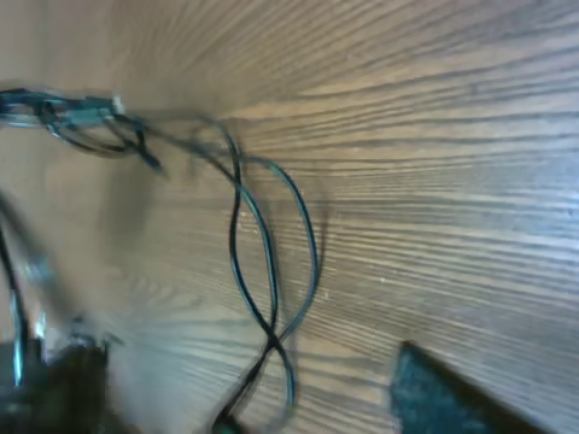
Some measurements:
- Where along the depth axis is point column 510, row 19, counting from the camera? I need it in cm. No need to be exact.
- The camera is 18 cm from point column 510, row 19.
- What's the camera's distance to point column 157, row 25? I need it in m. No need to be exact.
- Roughly 0.41 m.
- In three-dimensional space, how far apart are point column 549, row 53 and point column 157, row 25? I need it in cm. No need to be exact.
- Roughly 38 cm.
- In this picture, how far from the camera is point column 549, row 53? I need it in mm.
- Roughly 167 mm.
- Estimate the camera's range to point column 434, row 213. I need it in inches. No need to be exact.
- I'd estimate 8 in.
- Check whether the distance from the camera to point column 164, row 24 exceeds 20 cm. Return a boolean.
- True
